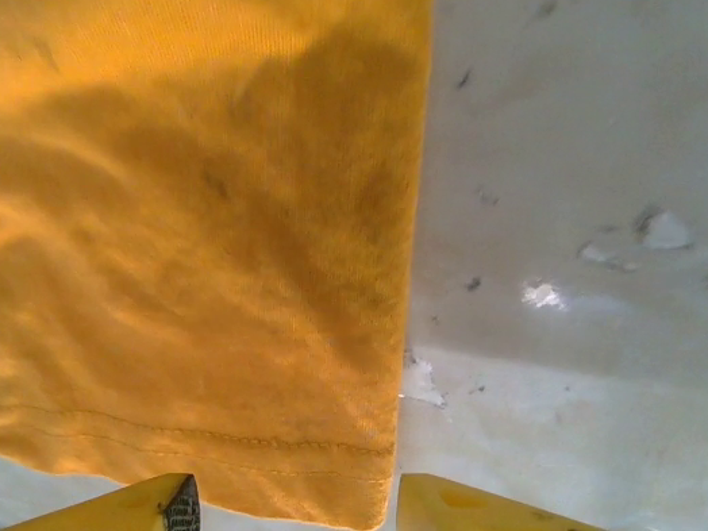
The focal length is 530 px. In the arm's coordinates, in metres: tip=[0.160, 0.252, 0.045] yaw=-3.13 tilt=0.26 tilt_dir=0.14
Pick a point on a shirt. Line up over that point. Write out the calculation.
Shirt: pixel (160, 212)
Going straight down, the gripper lands at: (332, 389)
Gap right in the picture ≈ -0.039 m
Gap up in the picture ≈ 0.038 m
Picture right, in the arm's axes = (cos(yaw), sin(yaw)) = (cos(-3.13), sin(-3.13)) = (-1.000, -0.012)
Picture up, in the arm's axes = (-sin(yaw), cos(yaw)) = (0.012, -1.000)
Move = gap right × picture right + gap up × picture up = -0.039 × (-1.000, -0.012) + 0.038 × (0.012, -1.000) = (0.039, -0.038) m
Goal = tip + move = (0.160, 0.252) + (0.039, -0.038) = (0.199, 0.214) m
Distance to move = √(0.039² + (-0.038)²) = 0.054 m
Lined up before the move (within 0.02 m)? 0.054 ≥ 0.02, so no
